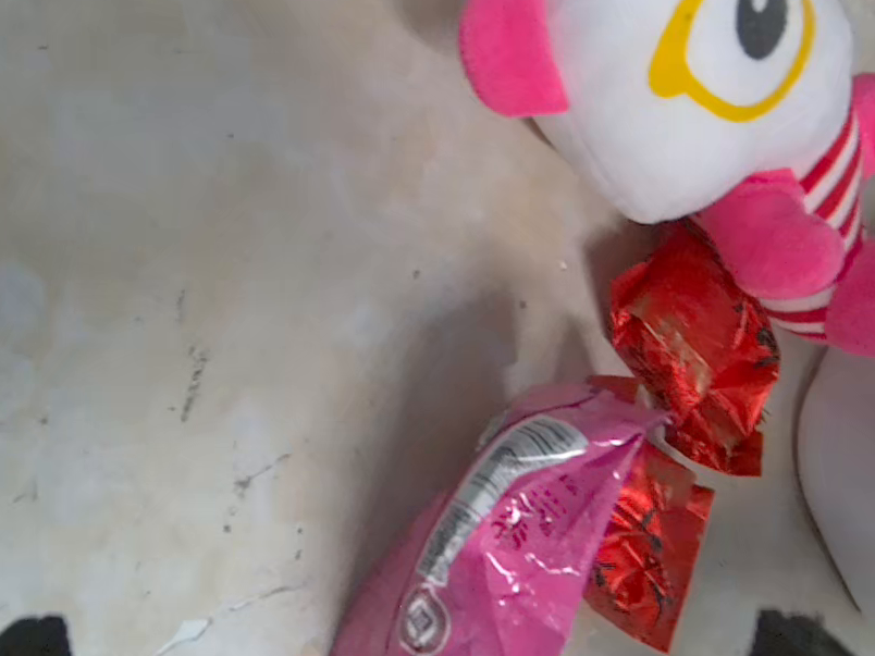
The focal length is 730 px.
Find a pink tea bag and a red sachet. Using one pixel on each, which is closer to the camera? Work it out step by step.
Pink tea bag: pixel (463, 614), depth ≈ 17.0 cm
Red sachet: pixel (694, 342), depth ≈ 24.5 cm
Comparison: 17.0 < 24.5
Closer to the camera: pink tea bag
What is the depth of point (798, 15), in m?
0.20
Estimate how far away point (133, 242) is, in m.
0.17
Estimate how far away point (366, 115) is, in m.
0.21
